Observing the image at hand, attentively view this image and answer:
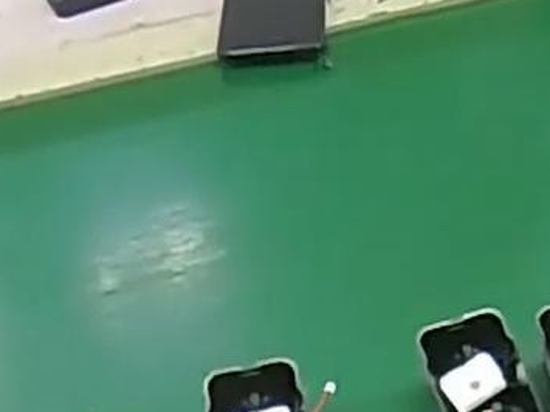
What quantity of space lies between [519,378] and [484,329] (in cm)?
2.9

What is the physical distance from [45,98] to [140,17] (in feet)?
0.34

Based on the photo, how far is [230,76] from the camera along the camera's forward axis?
0.74 m

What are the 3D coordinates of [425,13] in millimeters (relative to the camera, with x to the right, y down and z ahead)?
(108, -138, 752)

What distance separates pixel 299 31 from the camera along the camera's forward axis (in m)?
0.73

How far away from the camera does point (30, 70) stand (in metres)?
0.75

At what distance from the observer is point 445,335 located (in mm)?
485

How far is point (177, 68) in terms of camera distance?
0.74 m

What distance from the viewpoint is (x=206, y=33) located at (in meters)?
0.75

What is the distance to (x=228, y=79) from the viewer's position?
0.74 metres

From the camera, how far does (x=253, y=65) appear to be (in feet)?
2.41

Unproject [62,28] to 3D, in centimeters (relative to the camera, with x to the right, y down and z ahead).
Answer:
(-15.6, -13.1, 79.3)

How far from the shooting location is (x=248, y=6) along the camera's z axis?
76.4 cm

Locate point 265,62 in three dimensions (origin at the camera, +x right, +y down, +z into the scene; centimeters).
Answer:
(-0.6, -9.9, 72.8)
